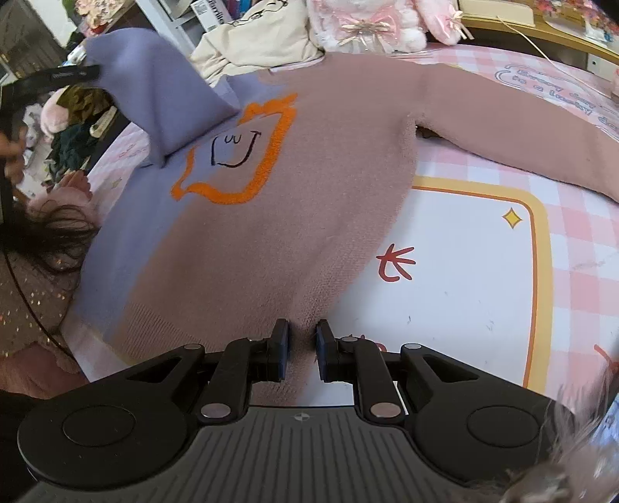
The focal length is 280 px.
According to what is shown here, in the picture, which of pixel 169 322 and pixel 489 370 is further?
pixel 169 322

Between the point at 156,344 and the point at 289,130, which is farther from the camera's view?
the point at 289,130

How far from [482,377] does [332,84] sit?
347 mm

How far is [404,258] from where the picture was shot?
19.1 centimetres

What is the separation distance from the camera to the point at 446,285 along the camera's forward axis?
171 mm

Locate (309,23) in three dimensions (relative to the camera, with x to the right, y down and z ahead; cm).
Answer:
(1.6, -38.5, 35.7)

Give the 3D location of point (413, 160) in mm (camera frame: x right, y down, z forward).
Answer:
(90, -78, 207)

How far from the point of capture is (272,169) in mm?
253

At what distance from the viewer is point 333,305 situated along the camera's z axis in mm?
159

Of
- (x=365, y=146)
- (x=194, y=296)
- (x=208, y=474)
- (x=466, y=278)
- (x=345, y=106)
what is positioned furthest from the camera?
(x=345, y=106)

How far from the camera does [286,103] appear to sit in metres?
0.31

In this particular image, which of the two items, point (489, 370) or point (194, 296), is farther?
point (194, 296)

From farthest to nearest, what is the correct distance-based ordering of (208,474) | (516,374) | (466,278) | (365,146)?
(365,146)
(466,278)
(516,374)
(208,474)

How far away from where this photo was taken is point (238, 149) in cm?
29.1

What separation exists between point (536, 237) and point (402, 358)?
0.16 m

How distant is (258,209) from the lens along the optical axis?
0.707ft

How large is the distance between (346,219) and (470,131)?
0.16 metres

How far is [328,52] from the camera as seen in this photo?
35.8 centimetres

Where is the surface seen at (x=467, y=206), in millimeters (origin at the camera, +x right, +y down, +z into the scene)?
(126, -41, 189)

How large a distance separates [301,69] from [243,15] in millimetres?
242

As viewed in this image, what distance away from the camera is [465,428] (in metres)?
0.05

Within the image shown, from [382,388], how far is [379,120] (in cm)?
24.8

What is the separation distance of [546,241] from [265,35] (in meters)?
0.52
